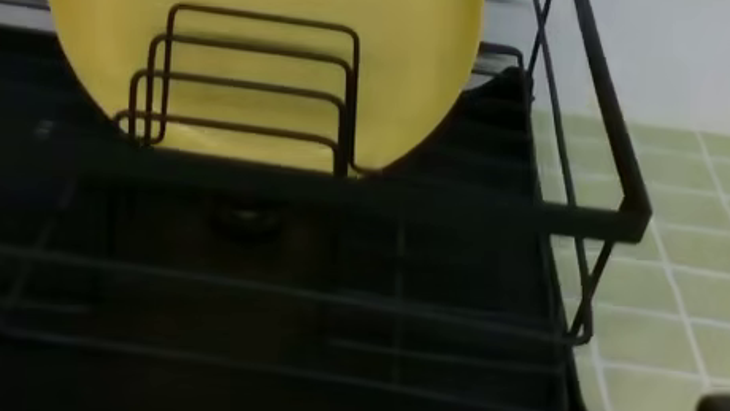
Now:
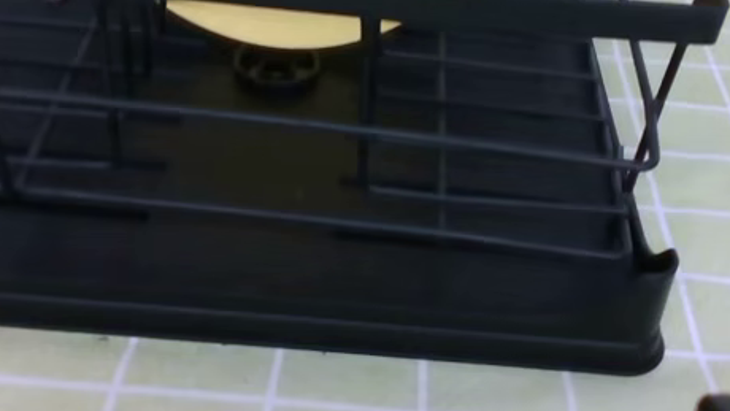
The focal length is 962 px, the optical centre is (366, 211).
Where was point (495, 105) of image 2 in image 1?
[450, 257]
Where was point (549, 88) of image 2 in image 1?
[500, 241]
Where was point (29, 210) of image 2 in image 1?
[6, 348]
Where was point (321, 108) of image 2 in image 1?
[287, 254]
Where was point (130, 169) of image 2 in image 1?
[105, 309]
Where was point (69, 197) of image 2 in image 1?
[45, 337]
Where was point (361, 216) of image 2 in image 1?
[319, 364]
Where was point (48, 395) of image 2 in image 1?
out of view
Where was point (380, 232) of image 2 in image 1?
[336, 381]
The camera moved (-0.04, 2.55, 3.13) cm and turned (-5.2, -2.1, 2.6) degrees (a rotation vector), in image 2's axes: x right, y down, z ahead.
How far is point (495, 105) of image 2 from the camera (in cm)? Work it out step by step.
In image 1: (450, 257)
Lens distortion: small
Without the rotation = (450, 257) rotated by (5.2, 2.1, -2.6) degrees = (486, 165)
Disparity in y = 165 - 105 = 60 px
Pixels from centre = 165 - 211 = -46 px
Depth = (focal length * move down - pixels from centre * move ahead) / disparity = (962 * 2.55 - (-46) * 3.13) / 60 = (2453.1 - (-143.98)) / 60 = 2597.08 / 60 = 43.3 cm
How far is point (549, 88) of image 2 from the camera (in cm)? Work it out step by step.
In image 1: (500, 241)
Lens distortion: small
Without the rotation = (500, 241) rotated by (5.2, 2.1, -2.6) degrees = (536, 147)
Disparity in y = 147 - 88 = 59 px
Pixels from centre = 147 - 211 = -64 px
Depth = (focal length * move down - pixels from centre * move ahead) / disparity = (962 * 2.55 - (-64) * 3.13) / 59 = (2453.1 - (-200.32)) / 59 = 2653.42 / 59 = 45.0 cm
